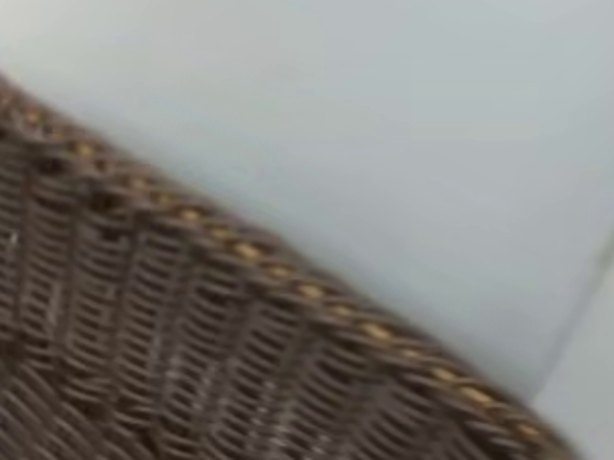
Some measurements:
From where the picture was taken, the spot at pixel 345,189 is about 39.3 cm away.
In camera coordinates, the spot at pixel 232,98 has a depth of 40.2 cm.
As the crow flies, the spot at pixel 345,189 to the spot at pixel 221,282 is 5.0 cm.
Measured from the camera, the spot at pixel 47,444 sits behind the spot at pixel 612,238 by 10.7 cm.
